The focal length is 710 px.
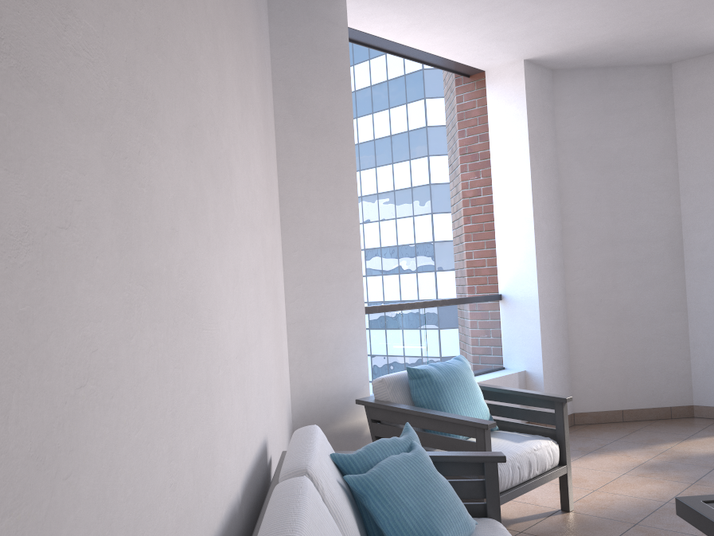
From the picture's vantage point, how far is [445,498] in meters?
2.20

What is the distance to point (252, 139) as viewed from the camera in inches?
102

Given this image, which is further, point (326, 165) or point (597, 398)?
point (597, 398)

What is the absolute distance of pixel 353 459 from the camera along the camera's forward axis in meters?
2.24

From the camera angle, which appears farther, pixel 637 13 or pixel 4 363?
pixel 637 13

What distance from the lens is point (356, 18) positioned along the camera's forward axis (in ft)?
14.5

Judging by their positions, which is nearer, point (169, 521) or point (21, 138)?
point (21, 138)

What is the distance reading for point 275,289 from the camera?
3.12m

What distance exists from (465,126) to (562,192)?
96 centimetres

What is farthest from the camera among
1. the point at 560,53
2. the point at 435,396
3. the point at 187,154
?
the point at 560,53

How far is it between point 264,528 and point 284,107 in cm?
261

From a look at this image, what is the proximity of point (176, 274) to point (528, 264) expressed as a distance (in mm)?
4522

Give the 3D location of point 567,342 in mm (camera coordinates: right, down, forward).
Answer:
(1702, 600, 5701)

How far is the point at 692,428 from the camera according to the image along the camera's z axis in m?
5.36

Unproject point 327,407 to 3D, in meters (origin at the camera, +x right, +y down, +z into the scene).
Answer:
(-0.16, 0.74, 3.75)

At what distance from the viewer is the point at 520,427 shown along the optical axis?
3861mm

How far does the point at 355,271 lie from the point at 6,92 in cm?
334

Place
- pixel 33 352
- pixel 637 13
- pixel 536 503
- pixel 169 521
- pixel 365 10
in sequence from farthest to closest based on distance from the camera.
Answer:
1. pixel 637 13
2. pixel 365 10
3. pixel 536 503
4. pixel 169 521
5. pixel 33 352

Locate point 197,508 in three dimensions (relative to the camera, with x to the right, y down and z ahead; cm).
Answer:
(-30, 45, 131)

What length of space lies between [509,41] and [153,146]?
4.36 metres

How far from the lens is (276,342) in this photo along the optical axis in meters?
3.01

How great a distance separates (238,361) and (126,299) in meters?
0.98

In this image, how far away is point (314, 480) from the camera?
1.87 meters
